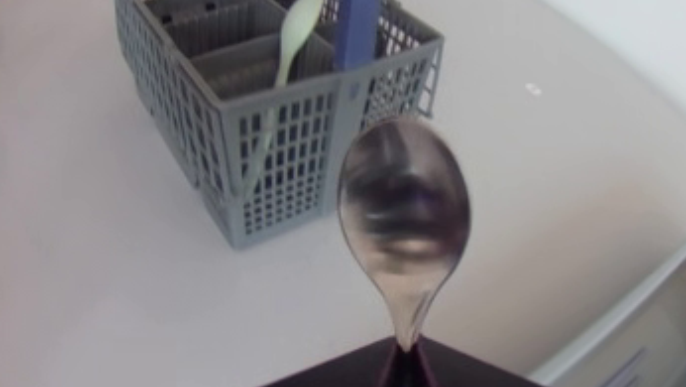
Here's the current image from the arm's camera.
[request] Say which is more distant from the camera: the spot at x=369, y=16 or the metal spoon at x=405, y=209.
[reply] the spot at x=369, y=16
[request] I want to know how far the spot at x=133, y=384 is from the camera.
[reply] about 21.9 centimetres
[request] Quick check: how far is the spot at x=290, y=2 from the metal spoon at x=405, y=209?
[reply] about 31.7 centimetres
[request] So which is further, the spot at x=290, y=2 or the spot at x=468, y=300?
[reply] the spot at x=290, y=2
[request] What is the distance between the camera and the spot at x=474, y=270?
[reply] about 29.5 centimetres
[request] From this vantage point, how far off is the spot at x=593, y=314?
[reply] about 27.9 centimetres
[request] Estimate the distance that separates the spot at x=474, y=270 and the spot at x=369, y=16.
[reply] about 18.2 centimetres
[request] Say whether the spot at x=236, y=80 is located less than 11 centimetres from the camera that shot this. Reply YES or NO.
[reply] NO
